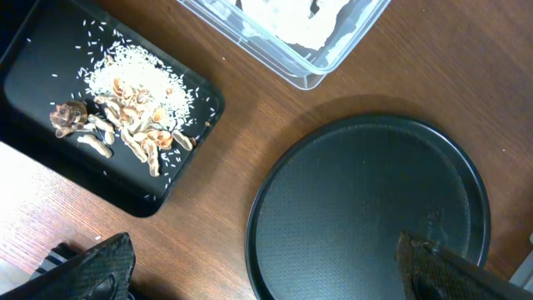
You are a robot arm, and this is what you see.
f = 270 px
The depth at the black tray @ 42,54 is 0.328 metres.
The black tray @ 42,54 lies to the gripper's left.
The TCP, moving up or down in the tool frame to center on the black tray @ 42,54, needs to go 0.034 metres up.
